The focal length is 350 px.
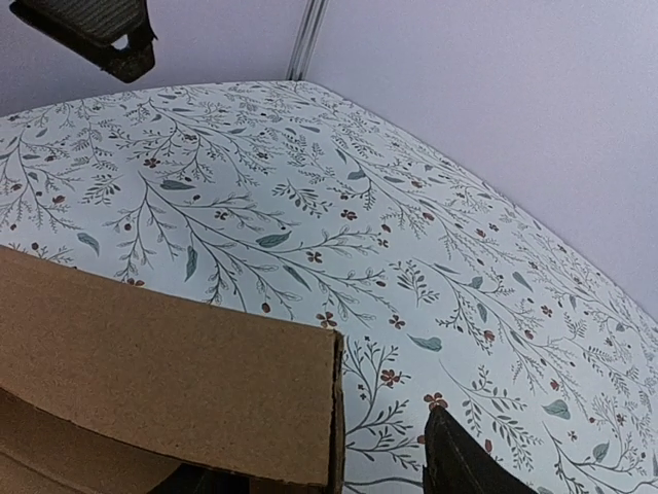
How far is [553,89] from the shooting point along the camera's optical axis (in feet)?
1.406

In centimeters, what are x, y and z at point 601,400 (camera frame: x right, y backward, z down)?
(25.7, -24.0, 14.8)

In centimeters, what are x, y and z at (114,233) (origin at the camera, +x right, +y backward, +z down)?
(-16.6, -23.5, -0.9)

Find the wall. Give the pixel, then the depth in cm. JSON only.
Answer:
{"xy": [494, 93], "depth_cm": 49.5}

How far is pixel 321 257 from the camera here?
0.285 metres

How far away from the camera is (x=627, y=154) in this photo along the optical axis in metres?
0.380

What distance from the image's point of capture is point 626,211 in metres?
0.404

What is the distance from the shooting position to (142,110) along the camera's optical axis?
1.331ft

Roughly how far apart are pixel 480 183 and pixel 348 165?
9.75 inches

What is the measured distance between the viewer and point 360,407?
7.55 inches

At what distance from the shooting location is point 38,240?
7.95 inches

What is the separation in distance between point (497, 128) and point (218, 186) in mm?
450

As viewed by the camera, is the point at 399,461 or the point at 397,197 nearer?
the point at 399,461

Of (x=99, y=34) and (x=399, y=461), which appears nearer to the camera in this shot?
(x=99, y=34)

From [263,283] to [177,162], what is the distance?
0.593 ft

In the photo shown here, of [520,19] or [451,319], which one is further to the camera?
[520,19]

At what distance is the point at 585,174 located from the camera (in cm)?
43.6

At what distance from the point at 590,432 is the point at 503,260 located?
0.215 meters
